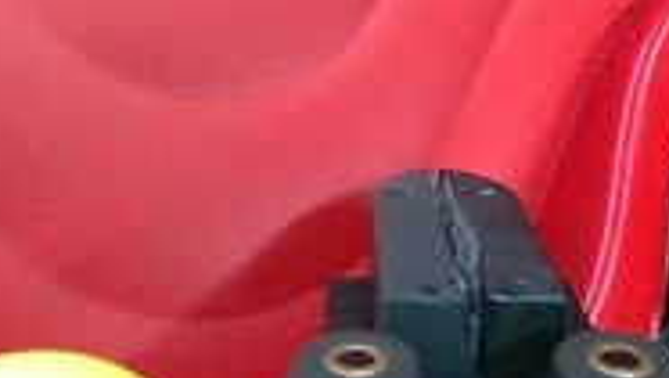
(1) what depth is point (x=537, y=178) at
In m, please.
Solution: about 0.116 meters
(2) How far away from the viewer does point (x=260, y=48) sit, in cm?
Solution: about 11.7 centimeters
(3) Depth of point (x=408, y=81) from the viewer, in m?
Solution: about 0.125 meters
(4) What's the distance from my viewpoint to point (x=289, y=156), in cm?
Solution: about 11.8 centimeters
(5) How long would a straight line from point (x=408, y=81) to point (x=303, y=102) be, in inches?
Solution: about 0.7 inches
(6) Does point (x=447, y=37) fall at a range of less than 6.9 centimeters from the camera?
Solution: nope
